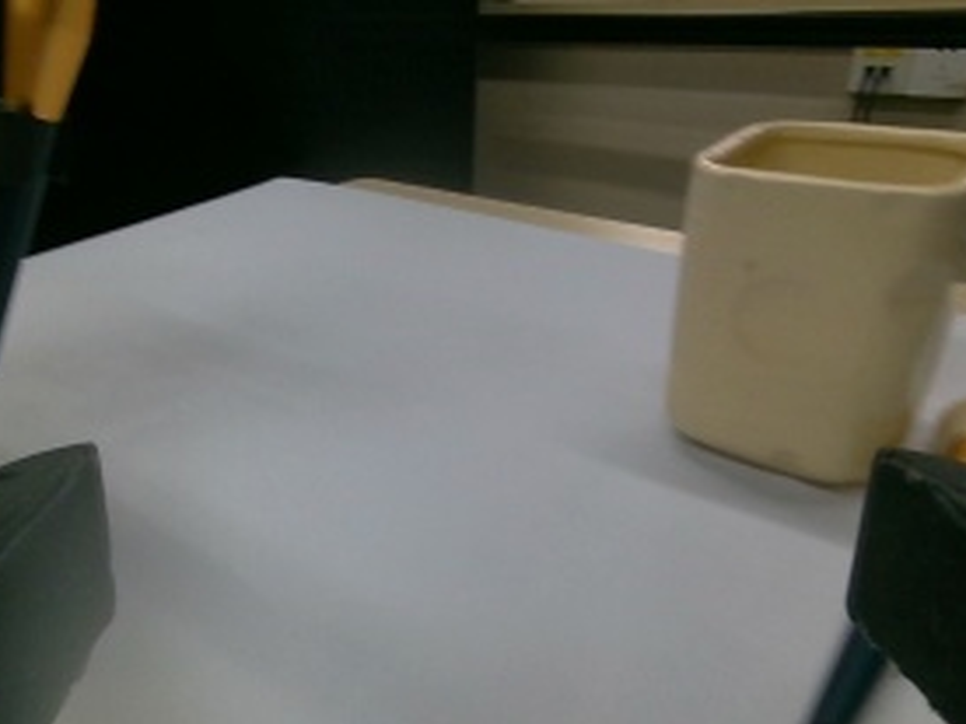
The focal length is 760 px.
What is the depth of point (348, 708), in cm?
20.9
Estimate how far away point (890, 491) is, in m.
0.08
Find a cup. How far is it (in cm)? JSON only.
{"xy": [834, 211], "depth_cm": 22.4}
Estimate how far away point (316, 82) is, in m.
1.25
